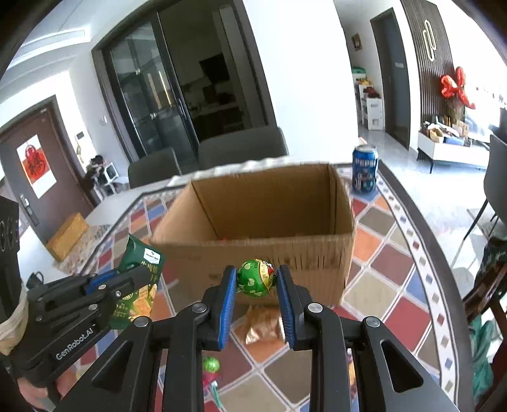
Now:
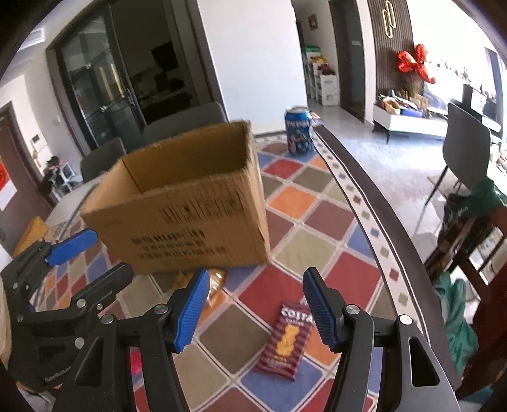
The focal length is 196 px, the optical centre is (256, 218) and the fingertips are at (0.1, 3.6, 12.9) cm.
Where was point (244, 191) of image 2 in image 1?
[347, 252]
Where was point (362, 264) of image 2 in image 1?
[416, 309]
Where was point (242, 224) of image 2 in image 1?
[332, 276]
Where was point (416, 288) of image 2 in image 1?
[456, 332]
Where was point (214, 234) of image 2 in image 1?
[302, 281]
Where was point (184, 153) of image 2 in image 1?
[263, 189]
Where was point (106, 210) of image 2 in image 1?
[187, 247]
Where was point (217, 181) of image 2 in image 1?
[327, 242]
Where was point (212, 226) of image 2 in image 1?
[305, 275]
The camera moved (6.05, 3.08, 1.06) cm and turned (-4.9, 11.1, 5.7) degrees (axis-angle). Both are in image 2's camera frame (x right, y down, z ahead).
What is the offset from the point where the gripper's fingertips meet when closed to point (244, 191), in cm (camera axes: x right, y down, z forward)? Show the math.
Match in image 1: (347, 252)
Lens distortion: too large to triangulate
Depth by eye ≈ 16.4 cm
Right of the camera = (x − centre x) × depth / focal length = (244 − 256) × 16.4 / 196 = -1.0 cm
Down from the camera = (y − centre y) × depth / focal length = (191 − 218) × 16.4 / 196 = -2.3 cm
Offset = (right, down, depth) − fingertips = (-1.0, -2.3, 16.4) − (0.1, 3.6, 12.9) = (-1.1, -5.9, 3.5) cm
Between the fingers? no
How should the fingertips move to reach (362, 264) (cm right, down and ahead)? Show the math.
Match in image 1: (416, 309)
Lens distortion: too large to triangulate
Depth by eye ≈ 23.1 cm
Right of the camera ≈ 14.3 cm
Down from the camera ≈ 6.2 cm
Offset = (right, down, depth) − fingertips = (14.3, 6.2, 23.1) − (0.1, 3.6, 12.9) = (14.2, 2.6, 10.2) cm
Between the fingers? no
